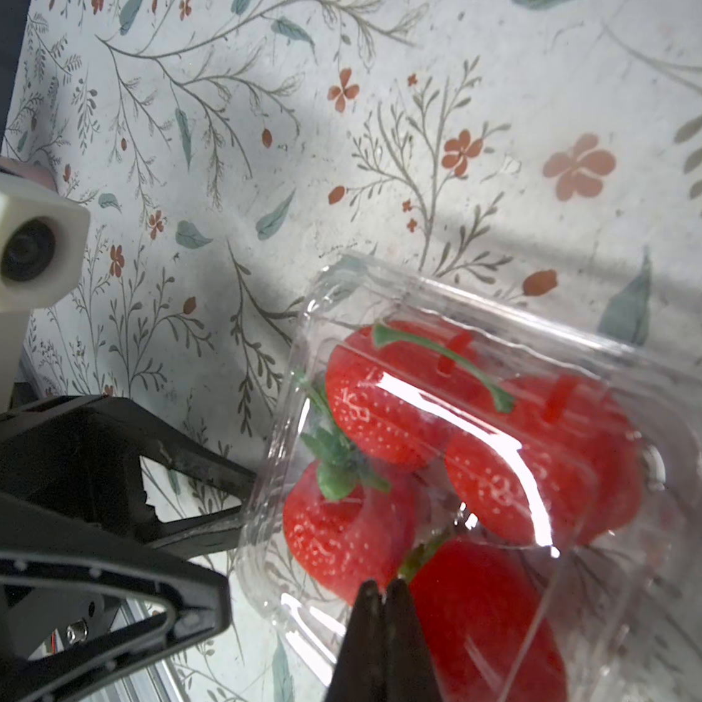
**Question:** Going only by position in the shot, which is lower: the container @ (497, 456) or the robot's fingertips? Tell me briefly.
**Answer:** In the shot, the robot's fingertips appear lower than the container @ (497, 456).

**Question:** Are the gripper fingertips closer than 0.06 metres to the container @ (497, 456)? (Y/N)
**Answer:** Y

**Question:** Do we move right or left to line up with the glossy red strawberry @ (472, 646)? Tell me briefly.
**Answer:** With respect to the fingers, the glossy red strawberry @ (472, 646) is located on the right.

